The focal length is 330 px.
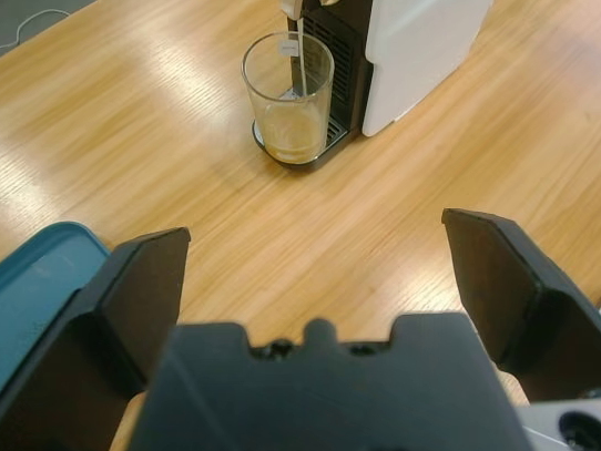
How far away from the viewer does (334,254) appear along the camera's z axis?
0.316m

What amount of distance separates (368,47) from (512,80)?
0.255 meters

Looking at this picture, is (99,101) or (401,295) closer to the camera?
(401,295)

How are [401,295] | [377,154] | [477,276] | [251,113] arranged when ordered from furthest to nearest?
1. [251,113]
2. [377,154]
3. [401,295]
4. [477,276]

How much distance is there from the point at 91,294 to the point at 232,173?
0.290 meters

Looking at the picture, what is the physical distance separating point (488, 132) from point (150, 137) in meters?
0.376

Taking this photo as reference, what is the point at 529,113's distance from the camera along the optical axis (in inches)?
14.88

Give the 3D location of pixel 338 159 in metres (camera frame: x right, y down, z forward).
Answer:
(0.042, -0.071, 0.361)

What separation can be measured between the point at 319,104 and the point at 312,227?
11.3 cm

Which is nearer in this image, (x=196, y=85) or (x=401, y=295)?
(x=401, y=295)

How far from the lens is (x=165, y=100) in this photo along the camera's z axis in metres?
0.401

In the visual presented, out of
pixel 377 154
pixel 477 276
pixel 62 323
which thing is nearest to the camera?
pixel 62 323

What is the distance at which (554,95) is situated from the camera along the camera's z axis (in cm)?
38.8

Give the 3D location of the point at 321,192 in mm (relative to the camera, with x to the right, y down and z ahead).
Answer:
(21, -34, 345)

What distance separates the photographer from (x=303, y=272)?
30.9cm

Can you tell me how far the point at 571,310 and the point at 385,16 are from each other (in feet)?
0.765

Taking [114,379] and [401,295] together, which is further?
[401,295]

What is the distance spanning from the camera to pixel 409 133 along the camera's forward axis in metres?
0.372

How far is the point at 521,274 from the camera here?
75mm

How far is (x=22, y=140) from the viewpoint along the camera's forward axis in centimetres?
38.3

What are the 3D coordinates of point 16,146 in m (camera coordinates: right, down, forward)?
(-0.312, -0.086, 0.379)

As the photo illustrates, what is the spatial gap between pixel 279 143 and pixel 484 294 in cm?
25.0

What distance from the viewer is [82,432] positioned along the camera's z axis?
0.068 meters
